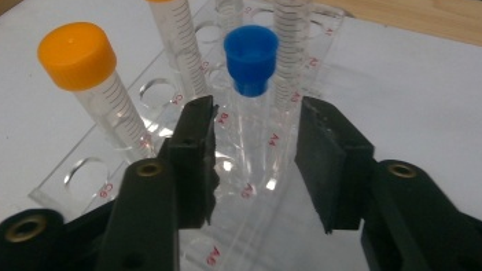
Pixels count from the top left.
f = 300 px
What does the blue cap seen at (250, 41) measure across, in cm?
1.4 centimeters
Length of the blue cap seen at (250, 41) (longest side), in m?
0.020 meters
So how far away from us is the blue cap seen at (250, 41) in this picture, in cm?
8.6 centimeters
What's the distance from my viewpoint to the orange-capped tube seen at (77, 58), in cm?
8.7 centimeters
